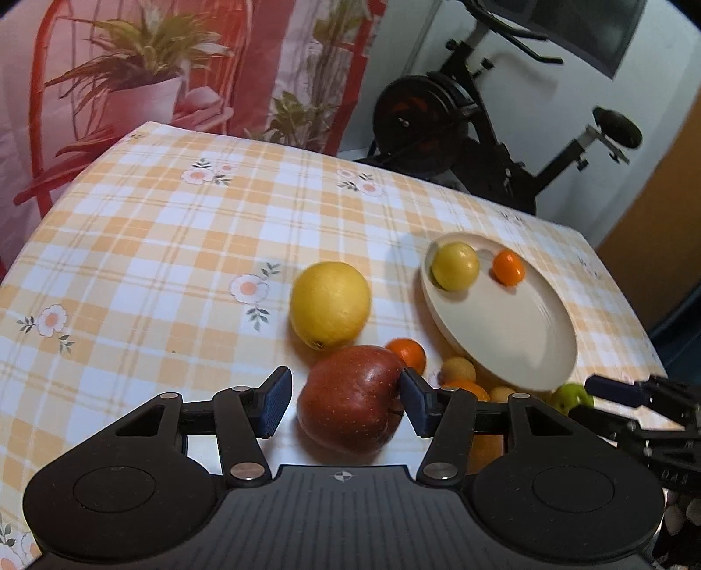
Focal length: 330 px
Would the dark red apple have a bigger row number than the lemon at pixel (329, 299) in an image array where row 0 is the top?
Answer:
Yes.
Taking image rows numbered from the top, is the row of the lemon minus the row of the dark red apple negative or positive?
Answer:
Negative.
